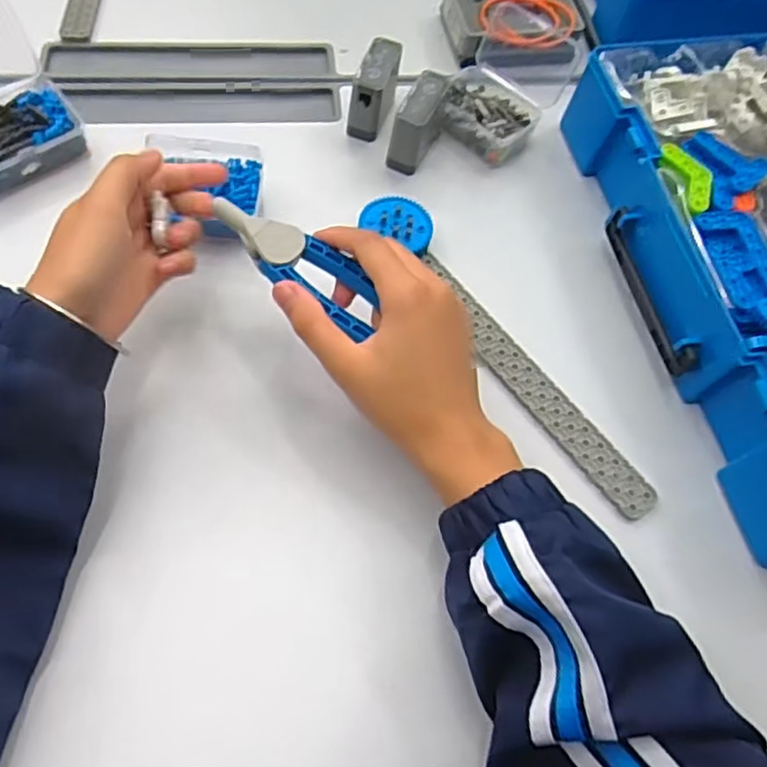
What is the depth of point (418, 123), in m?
0.49
